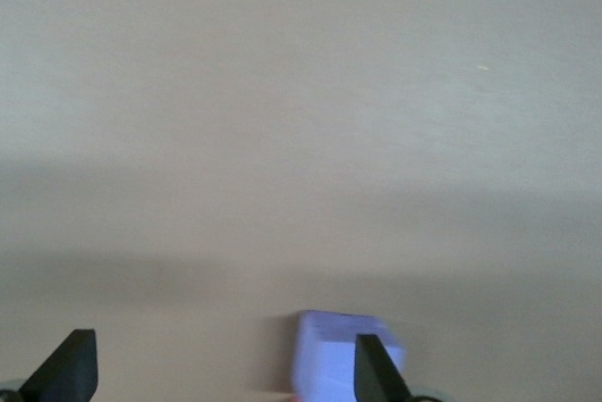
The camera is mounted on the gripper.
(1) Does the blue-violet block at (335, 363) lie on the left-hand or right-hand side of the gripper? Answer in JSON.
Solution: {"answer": "right"}
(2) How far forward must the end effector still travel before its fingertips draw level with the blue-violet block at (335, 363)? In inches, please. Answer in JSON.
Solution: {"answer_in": 4.9}
